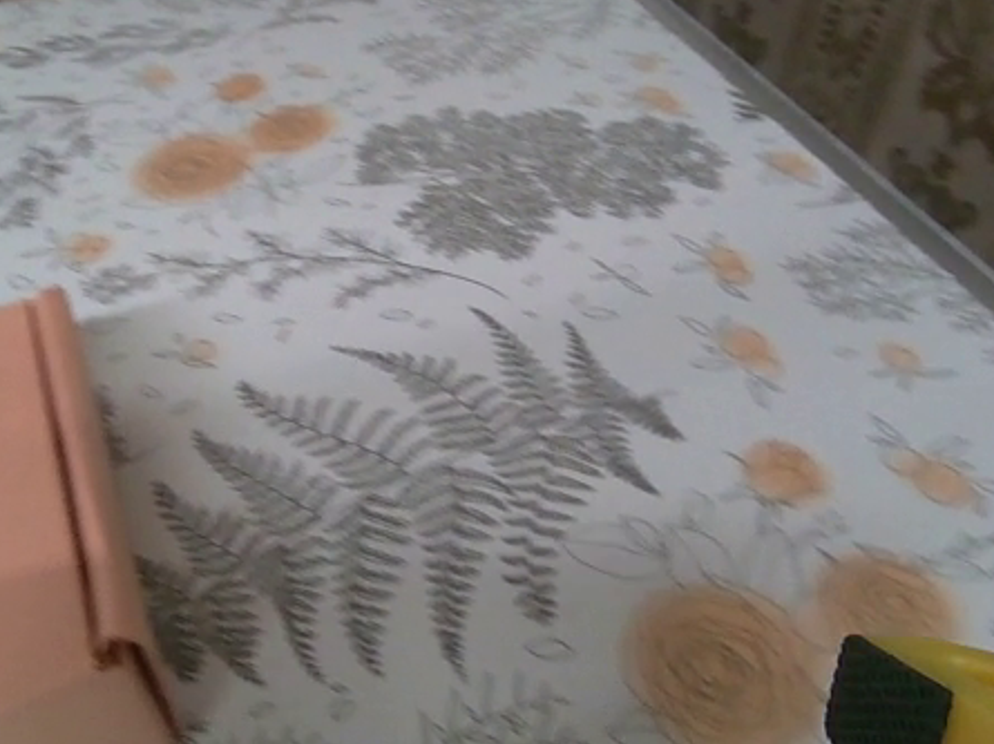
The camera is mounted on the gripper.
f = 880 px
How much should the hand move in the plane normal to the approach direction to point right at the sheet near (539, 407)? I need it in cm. right 3.8, down 4.2
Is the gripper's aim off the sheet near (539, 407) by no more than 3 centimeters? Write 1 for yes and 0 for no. 0
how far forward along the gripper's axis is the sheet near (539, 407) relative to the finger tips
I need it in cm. 13.7
